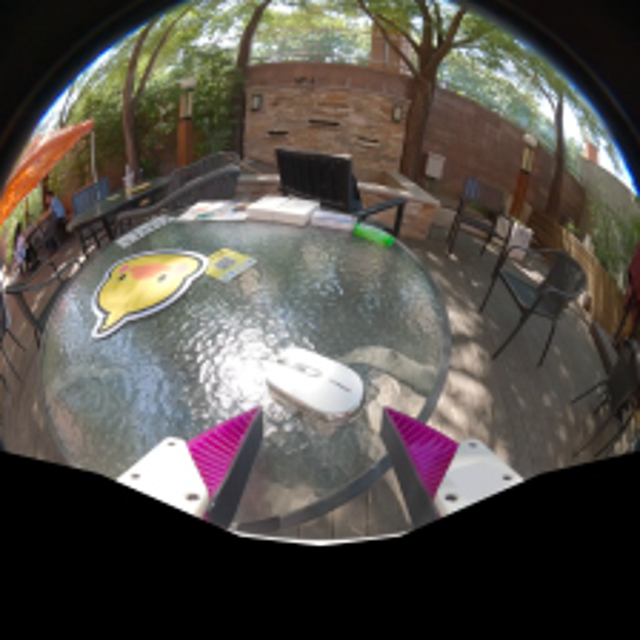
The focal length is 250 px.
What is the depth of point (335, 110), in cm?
285.5
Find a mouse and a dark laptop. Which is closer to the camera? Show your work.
Mouse: at (315, 381), depth ≈ 23.0 cm
Dark laptop: at (318, 184), depth ≈ 100.2 cm
Compare the depths: 23.0 < 100.2
Closer to the camera: mouse
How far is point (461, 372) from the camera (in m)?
1.212
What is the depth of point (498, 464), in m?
0.071
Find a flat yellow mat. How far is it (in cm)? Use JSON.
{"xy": [144, 290], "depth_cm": 33.3}
